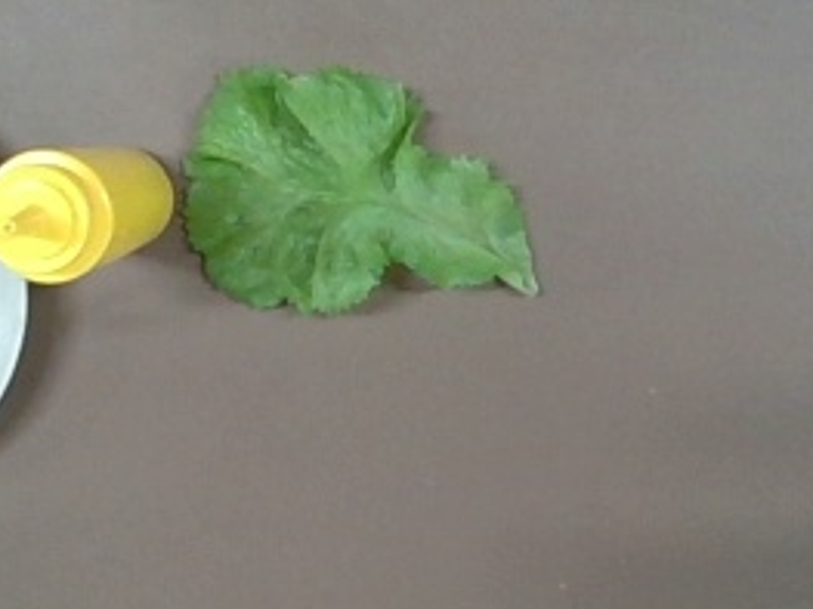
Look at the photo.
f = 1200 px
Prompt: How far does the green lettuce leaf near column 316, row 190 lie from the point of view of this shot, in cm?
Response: 55.0 cm.

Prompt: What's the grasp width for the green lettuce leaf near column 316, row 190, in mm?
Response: 99 mm.

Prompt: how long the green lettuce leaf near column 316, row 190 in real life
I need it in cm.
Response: 15.0 cm.

